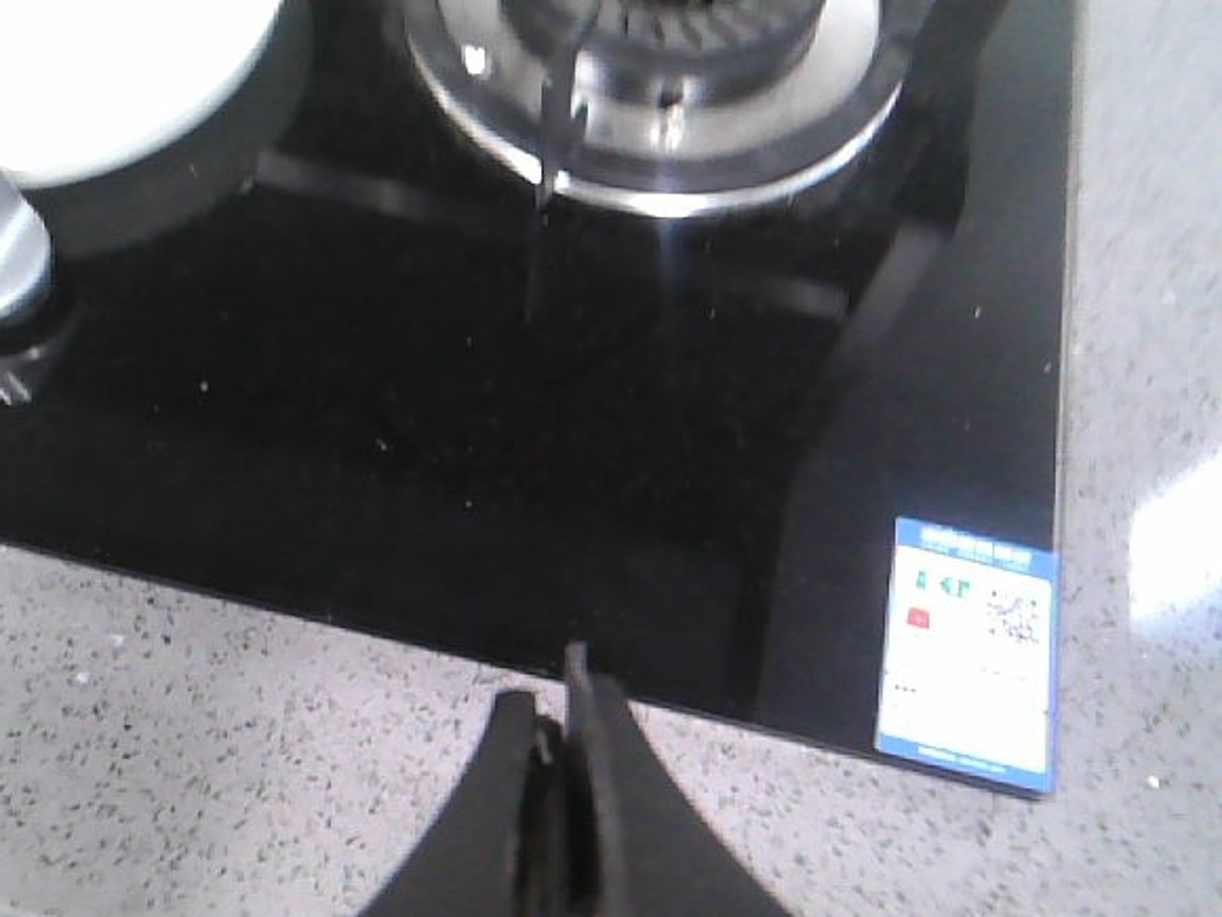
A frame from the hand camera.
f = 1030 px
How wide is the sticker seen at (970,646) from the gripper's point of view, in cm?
I'd put it at 4.6 centimeters.
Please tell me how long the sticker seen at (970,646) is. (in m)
Roughly 0.067 meters.
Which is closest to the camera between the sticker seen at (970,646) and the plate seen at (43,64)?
the sticker
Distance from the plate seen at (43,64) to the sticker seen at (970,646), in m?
The distance is about 0.333 meters.
